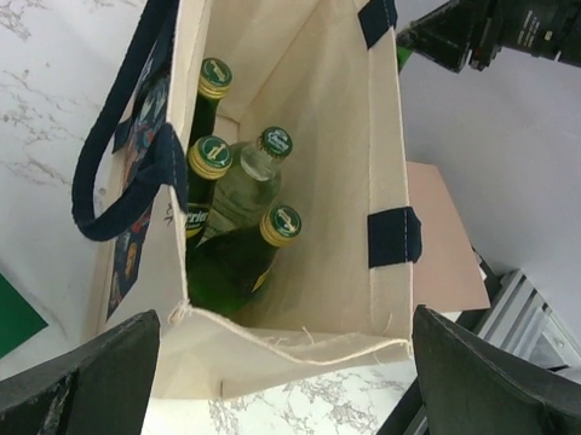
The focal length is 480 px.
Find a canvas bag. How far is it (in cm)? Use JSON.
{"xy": [304, 38], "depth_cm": 43.7}
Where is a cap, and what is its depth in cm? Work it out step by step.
Position in the image: (280, 225)
Endpoints: (266, 240), (295, 211)
Size in the image = sqrt((295 - 266)^2 + (240 - 211)^2) = 41 px
Physical size ≈ 2.9 cm
Depth = focal length * physical size / size in the image = 480 * 2.9 / 41 = 34.0 cm
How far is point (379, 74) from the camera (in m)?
0.350
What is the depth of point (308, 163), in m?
0.422
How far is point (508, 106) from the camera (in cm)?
65.1
